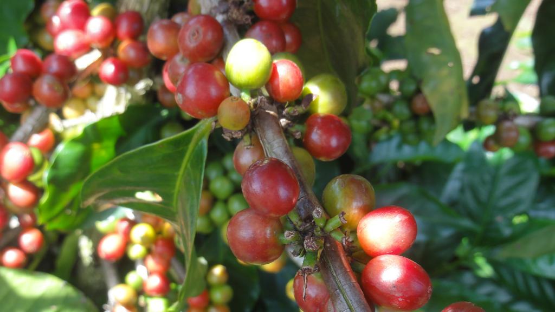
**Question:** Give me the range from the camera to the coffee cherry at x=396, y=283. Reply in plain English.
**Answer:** In camera coordinates, the coffee cherry at x=396, y=283 has a depth of 0.119 metres.

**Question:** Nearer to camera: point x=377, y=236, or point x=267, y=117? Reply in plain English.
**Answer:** In the comparison between point x=377, y=236 and point x=267, y=117, the closer to the camera is point x=377, y=236.

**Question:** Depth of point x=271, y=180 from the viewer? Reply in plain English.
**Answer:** Point x=271, y=180 appears at a camera distance of 0.125 metres.

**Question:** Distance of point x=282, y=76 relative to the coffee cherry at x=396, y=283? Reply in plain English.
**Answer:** The real-world distance between the coffee cherry at x=396, y=283 and point x=282, y=76 is approximately 0.058 metres.

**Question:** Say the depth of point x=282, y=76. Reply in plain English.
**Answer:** Seen from the camera, point x=282, y=76 lies at a depth of 0.146 metres.

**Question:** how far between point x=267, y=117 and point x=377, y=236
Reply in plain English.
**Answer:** The direct distance between point x=267, y=117 and point x=377, y=236 works out to 0.042 metres.

